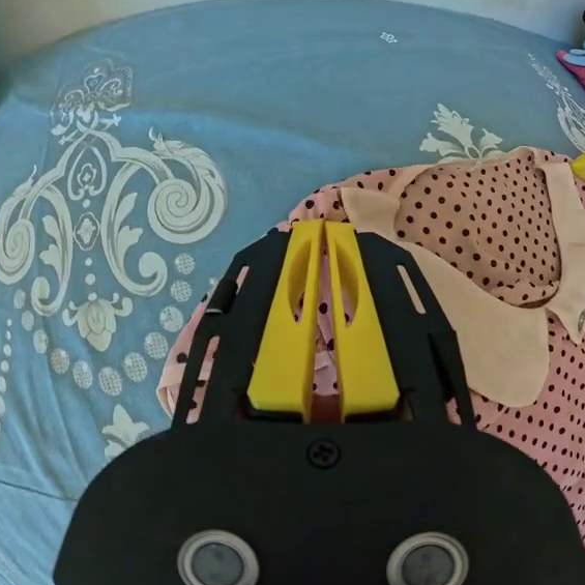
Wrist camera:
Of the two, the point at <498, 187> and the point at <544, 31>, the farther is the point at <544, 31>.
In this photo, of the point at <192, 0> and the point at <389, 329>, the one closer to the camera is the point at <389, 329>.
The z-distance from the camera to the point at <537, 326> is 18.4 cm.
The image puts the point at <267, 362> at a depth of 7.6 cm.
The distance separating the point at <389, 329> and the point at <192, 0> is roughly 47.1 cm.
